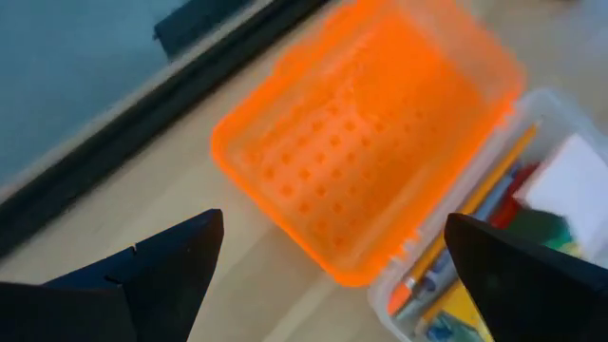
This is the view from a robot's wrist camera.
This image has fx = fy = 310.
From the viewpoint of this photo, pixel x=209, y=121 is 21.8 cm away.
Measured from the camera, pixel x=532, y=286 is 7.0 cm away.
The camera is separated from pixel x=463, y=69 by 26.2 cm.
